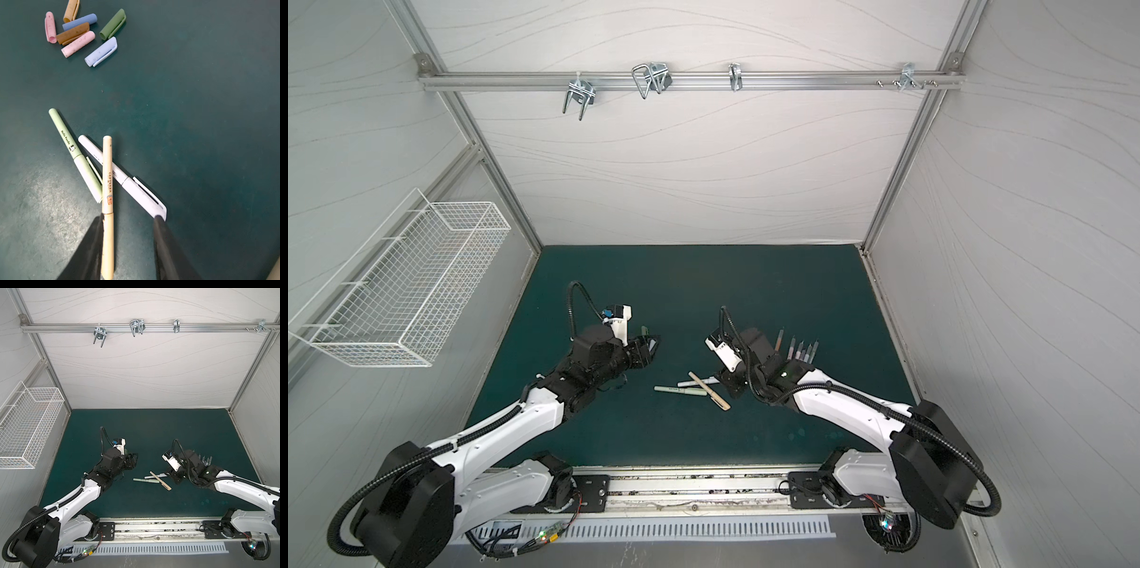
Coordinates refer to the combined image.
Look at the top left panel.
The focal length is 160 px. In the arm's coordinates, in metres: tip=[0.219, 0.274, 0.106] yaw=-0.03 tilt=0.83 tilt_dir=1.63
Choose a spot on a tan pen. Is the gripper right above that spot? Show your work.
Tan pen: pixel (107, 184)
Going straight down, the gripper lands at: (134, 211)
Gap right in the image ≈ -0.028 m
Gap up in the image ≈ 0.027 m
Image right, in the arm's axes = (cos(yaw), sin(yaw)) = (cos(-0.03), sin(-0.03)) = (1.000, -0.030)
Image up, in the arm's axes = (-sin(yaw), cos(yaw)) = (0.030, 1.000)
Move = gap right × image right + gap up × image up = -0.028 × (1.000, -0.030) + 0.027 × (0.030, 1.000) = (-0.027, 0.028) m
Target = tip + move = (0.219, 0.274) + (-0.027, 0.028) = (0.192, 0.302) m
Distance to move = √((-0.027)² + 0.028²) = 0.039 m
Lined up (within 0.02 m)? 0.039 ≥ 0.02, so no
